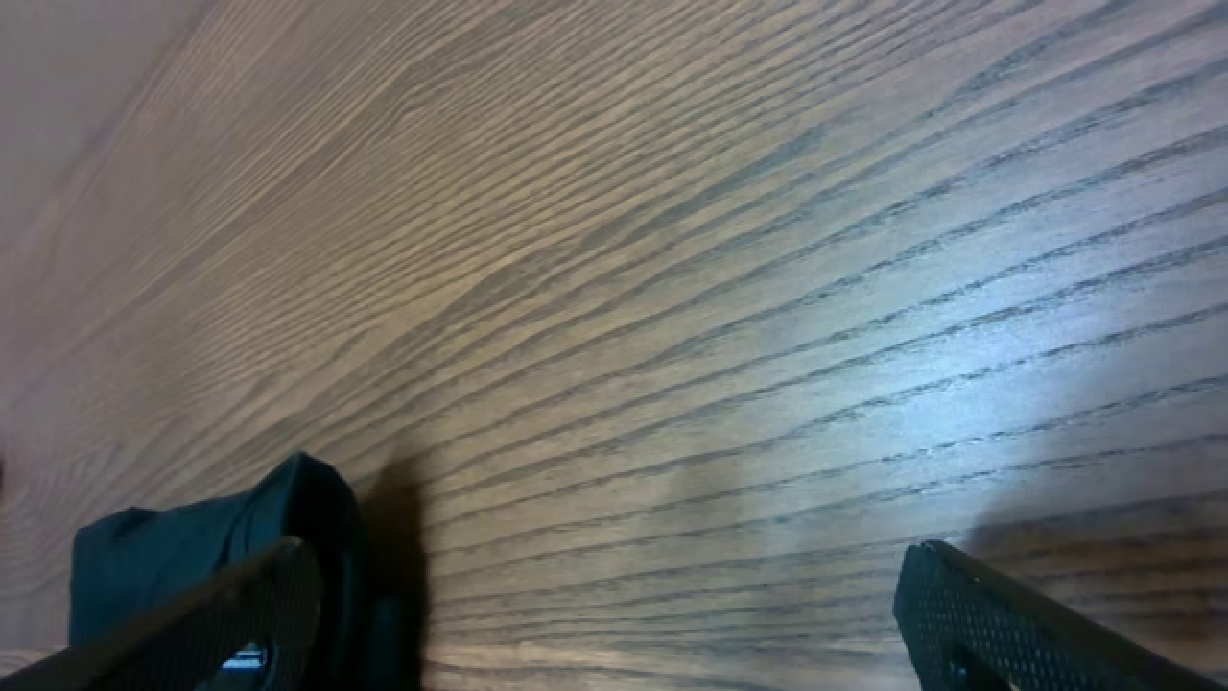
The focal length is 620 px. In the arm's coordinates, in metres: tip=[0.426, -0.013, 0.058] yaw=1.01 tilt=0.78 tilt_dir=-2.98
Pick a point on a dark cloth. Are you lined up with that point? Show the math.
Dark cloth: pixel (146, 553)
Going straight down, the gripper lands at: (762, 516)
Gap right in the image ≈ -0.222 m
Gap up in the image ≈ -0.027 m
Image right, in the arm's axes = (cos(yaw), sin(yaw)) = (cos(1.01), sin(1.01)) = (0.532, 0.847)
Image up, in the arm's axes = (-sin(yaw), cos(yaw)) = (-0.847, 0.532)
Move = gap right × image right + gap up × image up = -0.222 × (0.532, 0.847) + (-0.027) × (-0.847, 0.532) = (-0.095, -0.202) m
Target = tip + move = (0.426, -0.013) + (-0.095, -0.202) = (0.331, -0.215) m
Distance to move = √((-0.095)² + (-0.202)²) = 0.223 m
Lined up (within 0.02 m)? 0.223 ≥ 0.02, so no
